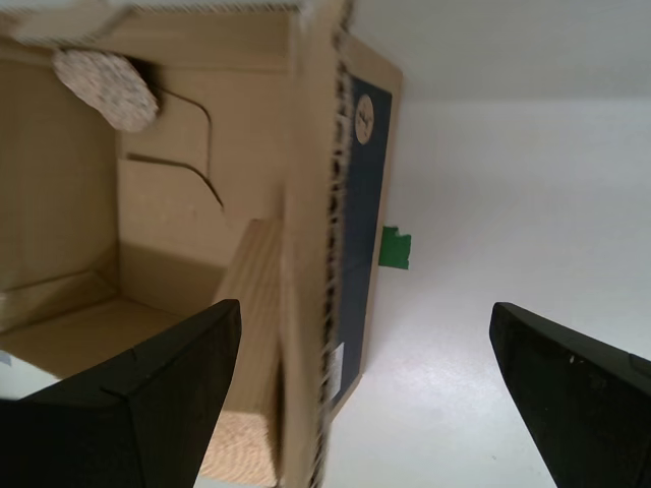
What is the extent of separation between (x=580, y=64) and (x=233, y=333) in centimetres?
20.5

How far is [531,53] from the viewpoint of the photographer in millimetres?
197

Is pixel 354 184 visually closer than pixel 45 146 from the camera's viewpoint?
Yes

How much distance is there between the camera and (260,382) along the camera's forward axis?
150 mm

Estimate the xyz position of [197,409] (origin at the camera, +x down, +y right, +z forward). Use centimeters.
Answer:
(3.3, -2.8, 8.0)

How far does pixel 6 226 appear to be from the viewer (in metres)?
0.26

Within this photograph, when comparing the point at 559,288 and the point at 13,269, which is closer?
the point at 559,288

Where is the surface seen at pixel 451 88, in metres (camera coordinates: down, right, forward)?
(-0.088, 0.065, 0.216)

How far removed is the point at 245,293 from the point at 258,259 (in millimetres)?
25

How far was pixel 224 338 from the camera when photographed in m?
0.09

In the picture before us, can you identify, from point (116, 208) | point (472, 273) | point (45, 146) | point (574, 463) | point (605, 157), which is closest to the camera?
point (574, 463)

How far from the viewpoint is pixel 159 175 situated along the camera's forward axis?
0.30m

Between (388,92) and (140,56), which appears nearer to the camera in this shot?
(388,92)

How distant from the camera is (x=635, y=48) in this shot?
0.590 ft

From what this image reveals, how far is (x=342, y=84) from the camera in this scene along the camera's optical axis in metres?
0.06

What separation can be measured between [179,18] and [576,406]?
18.9 centimetres

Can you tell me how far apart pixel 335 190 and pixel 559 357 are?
56 millimetres

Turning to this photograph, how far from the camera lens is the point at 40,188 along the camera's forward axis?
0.892 feet

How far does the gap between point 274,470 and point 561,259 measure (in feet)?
0.58

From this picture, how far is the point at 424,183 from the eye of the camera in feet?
0.76

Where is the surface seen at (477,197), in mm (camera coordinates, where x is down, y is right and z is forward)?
(-28, 81, 222)

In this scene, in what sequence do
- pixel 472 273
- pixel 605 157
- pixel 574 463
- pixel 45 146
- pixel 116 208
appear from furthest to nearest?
pixel 116 208, pixel 45 146, pixel 472 273, pixel 605 157, pixel 574 463

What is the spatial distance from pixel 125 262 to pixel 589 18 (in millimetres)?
363
